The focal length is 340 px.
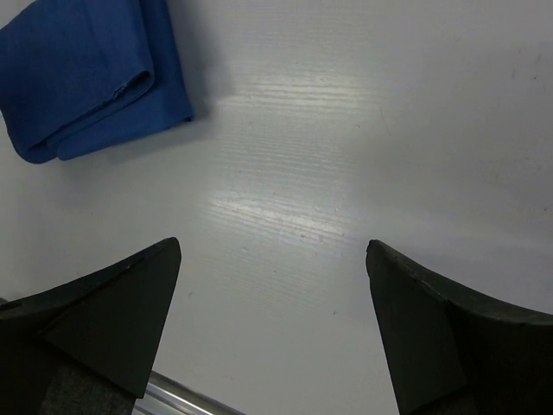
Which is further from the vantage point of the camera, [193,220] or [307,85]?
[193,220]

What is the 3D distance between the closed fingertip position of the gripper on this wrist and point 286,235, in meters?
0.133

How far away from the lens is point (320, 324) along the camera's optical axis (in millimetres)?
283

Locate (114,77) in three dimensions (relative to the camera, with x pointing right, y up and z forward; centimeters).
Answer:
(-13.1, 10.0, 26.1)

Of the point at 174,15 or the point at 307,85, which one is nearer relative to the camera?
the point at 307,85

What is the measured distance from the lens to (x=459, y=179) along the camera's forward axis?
0.735ft

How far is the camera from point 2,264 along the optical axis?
46.9 centimetres

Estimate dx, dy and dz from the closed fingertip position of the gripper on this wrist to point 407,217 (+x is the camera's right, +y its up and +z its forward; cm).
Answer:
(9.3, 1.0, 9.2)

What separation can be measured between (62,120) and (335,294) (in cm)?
27.9

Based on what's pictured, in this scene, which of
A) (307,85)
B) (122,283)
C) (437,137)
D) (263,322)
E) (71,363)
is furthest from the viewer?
(263,322)

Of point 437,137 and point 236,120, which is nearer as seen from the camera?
point 437,137

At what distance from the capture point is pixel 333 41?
241 mm

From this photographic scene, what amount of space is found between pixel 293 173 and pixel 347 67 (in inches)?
3.44

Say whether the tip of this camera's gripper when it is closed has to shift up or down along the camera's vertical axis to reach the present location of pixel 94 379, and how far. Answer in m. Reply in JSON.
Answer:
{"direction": "down", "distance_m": 0.025}

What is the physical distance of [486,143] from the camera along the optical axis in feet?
0.703

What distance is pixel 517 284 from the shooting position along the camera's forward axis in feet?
0.722

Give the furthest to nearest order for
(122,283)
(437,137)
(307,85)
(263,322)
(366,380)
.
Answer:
(263,322)
(366,380)
(307,85)
(437,137)
(122,283)

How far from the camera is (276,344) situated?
30.5 centimetres

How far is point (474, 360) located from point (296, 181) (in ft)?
0.700

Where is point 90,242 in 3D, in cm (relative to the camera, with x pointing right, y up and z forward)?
(-22.0, -4.2, 38.4)

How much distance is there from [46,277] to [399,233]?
17.21 inches

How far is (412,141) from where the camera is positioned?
23.1cm

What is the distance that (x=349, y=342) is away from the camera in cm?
27.5

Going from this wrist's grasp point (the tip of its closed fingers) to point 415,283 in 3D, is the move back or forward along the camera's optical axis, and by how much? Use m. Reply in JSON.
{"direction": "back", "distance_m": 0.055}

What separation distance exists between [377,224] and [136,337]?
18.6cm

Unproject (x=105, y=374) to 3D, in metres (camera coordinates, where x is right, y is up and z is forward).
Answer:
(-0.047, -0.045, 0.089)
